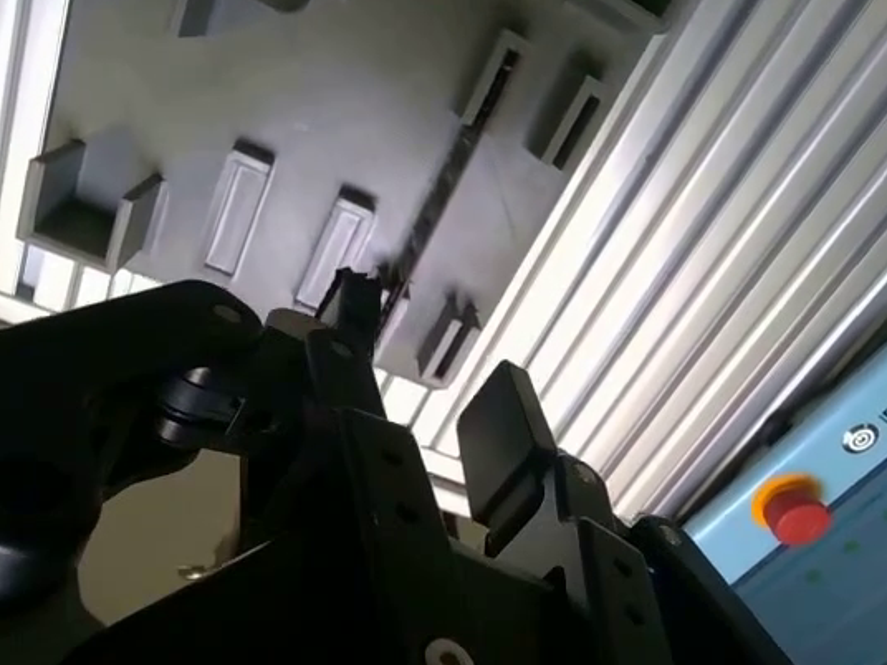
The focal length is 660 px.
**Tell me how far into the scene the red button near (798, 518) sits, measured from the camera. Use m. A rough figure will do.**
Its depth is about 0.33 m.

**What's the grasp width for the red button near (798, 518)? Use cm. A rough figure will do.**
I'd say 3 cm.

